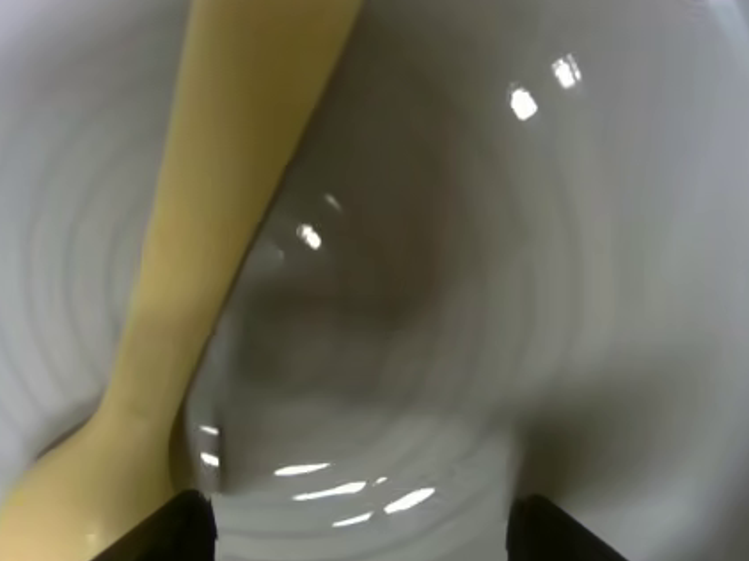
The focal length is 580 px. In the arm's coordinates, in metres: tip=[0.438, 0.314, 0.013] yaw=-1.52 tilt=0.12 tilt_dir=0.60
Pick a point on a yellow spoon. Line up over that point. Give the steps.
Yellow spoon: pixel (222, 261)
Spot straight below the gripper: (359, 502)
Offset right in the picture ≈ -0.022 m
Offset up in the picture ≈ 0.042 m
Picture right, in the arm's axes = (cos(yaw), sin(yaw)) = (cos(-1.52), sin(-1.52)) = (0.051, -0.999)
Picture up, in the arm's axes = (-sin(yaw), cos(yaw)) = (0.999, 0.051)
Move = offset right × picture right + offset up × picture up = -0.022 × (0.051, -0.999) + 0.042 × (0.999, 0.051) = (0.041, 0.024) m
Target = tip + move = (0.438, 0.314) + (0.041, 0.024) = (0.479, 0.338) m
Distance to move = √(0.041² + 0.024²) = 0.048 m
Lined up before the move (within 0.02 m)? 0.048 ≥ 0.02, so no
